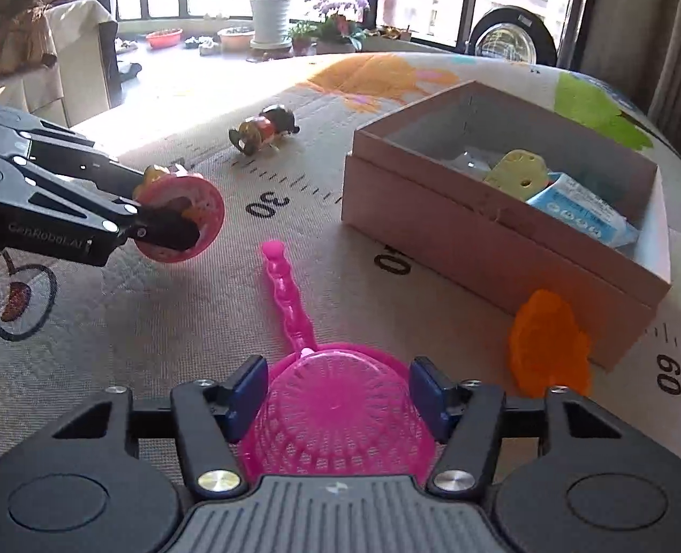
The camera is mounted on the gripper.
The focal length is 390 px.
Compared with the orange toy near x=547, y=352, is the pink strainer near x=337, y=420 closer to the camera? -> Yes.
farther from camera: the spot at pixel x=65, y=447 than the spot at pixel x=194, y=125? -> No.
Is it the case that the spot at pixel x=555, y=279 lies farther from the camera than the spot at pixel x=528, y=50? -> No.
What is the distance between the camera and the spot at pixel x=77, y=20 in cm? No need to be exact. Just the number. -> 107
What distance is the spot at pixel x=372, y=251 from the camera at in cm? No need to be exact. Just the number. -> 25
Find the depth of the spot at pixel x=562, y=399. Answer in cm. No need to be exact. Just the number. -> 8
